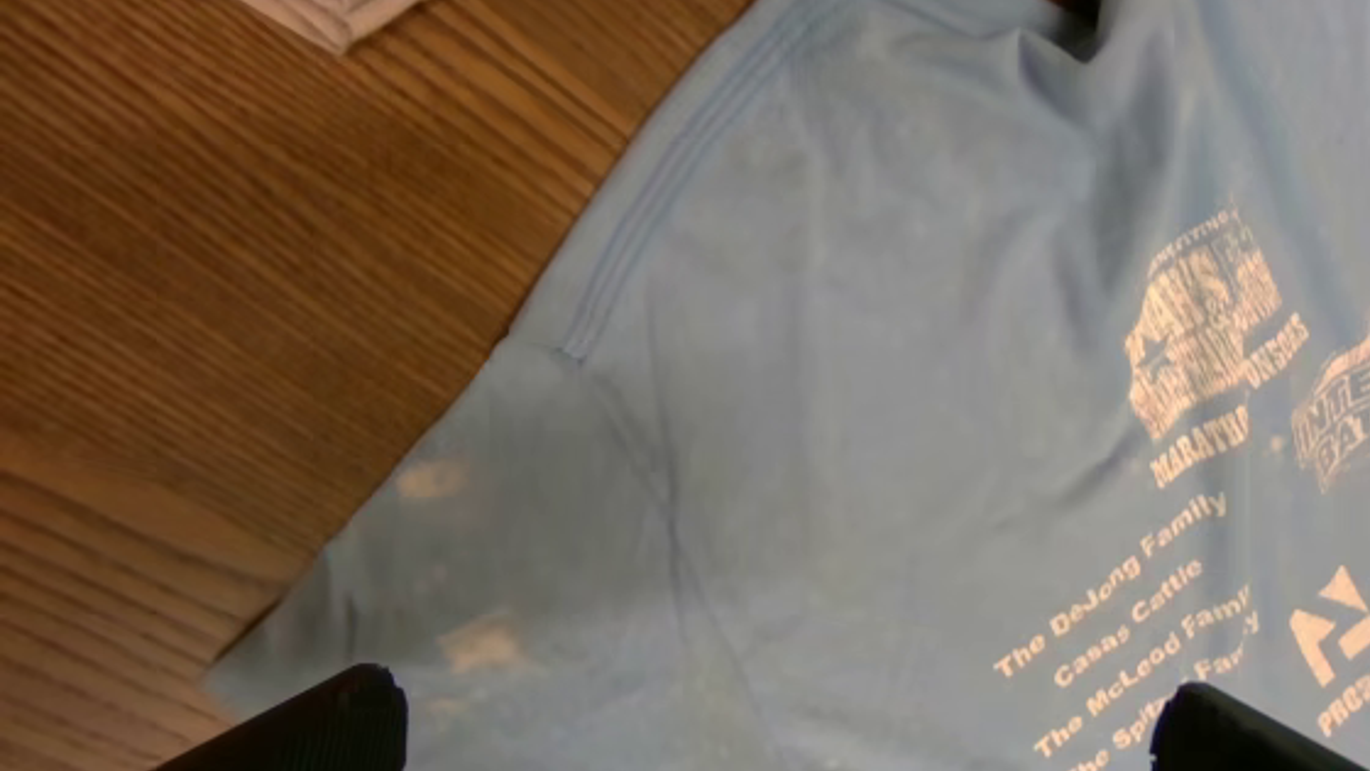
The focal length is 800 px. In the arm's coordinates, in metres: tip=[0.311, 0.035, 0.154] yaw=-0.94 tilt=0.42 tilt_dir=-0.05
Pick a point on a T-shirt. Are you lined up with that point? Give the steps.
T-shirt: at (1009, 407)
Going straight down, the gripper lands at: (644, 473)
Error right in the picture ≈ 0.125 m
Error up in the picture ≈ 0.018 m
Picture right, in the arm's axes = (cos(yaw), sin(yaw)) = (cos(-0.94), sin(-0.94)) = (0.590, -0.808)
Picture up, in the arm's axes = (-sin(yaw), cos(yaw)) = (0.808, 0.590)
Move = error right * picture right + error up * picture up = 0.125 * (0.590, -0.808) + 0.018 * (0.808, 0.590) = (0.088, -0.090) m
New position = tip + move = (0.311, 0.035) + (0.088, -0.090) = (0.399, -0.055) m
Distance to move = sqrt(0.088^2 + (-0.090)^2) = 0.126 m
Lined up (within 0.02 m)? 0.126 >= 0.02, so no
